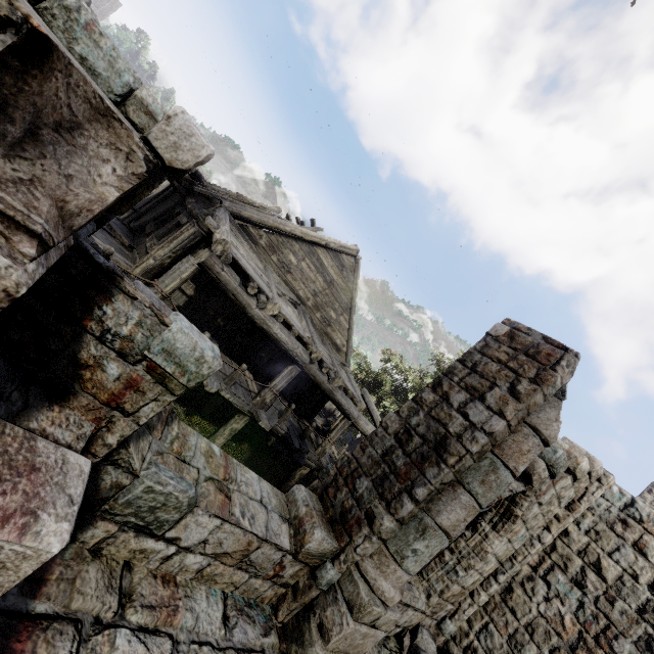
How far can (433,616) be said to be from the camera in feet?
23.7

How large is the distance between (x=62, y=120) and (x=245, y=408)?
9.34 meters

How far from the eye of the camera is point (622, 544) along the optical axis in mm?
6988

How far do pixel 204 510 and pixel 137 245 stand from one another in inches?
400

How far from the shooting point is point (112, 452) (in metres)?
2.65

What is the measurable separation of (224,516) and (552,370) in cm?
457

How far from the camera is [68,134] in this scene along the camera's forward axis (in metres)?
1.23

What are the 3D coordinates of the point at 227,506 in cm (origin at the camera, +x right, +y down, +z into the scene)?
(-108, 195, 356)

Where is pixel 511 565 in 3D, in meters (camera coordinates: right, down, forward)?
(4.21, 5.44, 7.46)

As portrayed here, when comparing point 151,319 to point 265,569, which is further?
point 265,569

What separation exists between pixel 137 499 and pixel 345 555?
284 centimetres

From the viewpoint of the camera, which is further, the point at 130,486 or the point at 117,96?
the point at 130,486

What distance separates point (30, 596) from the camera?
92.4 inches

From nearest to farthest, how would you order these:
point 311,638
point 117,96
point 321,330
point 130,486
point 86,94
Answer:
1. point 86,94
2. point 117,96
3. point 130,486
4. point 311,638
5. point 321,330

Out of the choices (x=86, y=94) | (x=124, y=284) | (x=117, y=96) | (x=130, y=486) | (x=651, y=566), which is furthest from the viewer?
(x=651, y=566)

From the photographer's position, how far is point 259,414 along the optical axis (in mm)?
9867

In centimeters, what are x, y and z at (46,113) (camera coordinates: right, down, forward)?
(-94, -71, 109)

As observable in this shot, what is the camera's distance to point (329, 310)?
43.1 feet

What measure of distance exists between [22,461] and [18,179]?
136 cm

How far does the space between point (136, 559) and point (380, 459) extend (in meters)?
3.23

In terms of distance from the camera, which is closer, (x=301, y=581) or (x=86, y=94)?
(x=86, y=94)

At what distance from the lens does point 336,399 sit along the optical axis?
1209 cm

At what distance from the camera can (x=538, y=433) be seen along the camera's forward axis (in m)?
4.48
